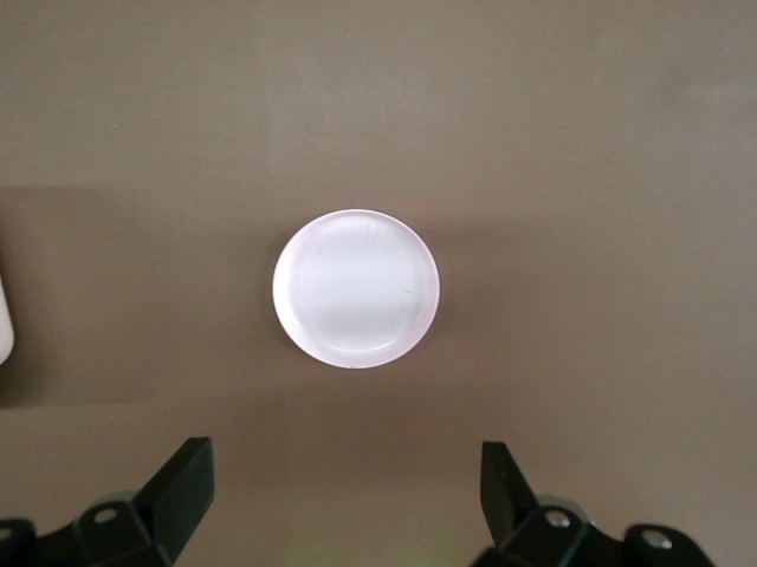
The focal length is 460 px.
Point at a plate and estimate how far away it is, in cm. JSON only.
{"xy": [356, 277], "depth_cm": 52.6}
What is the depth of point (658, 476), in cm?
62.0
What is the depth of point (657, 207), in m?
0.524
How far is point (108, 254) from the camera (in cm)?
50.8
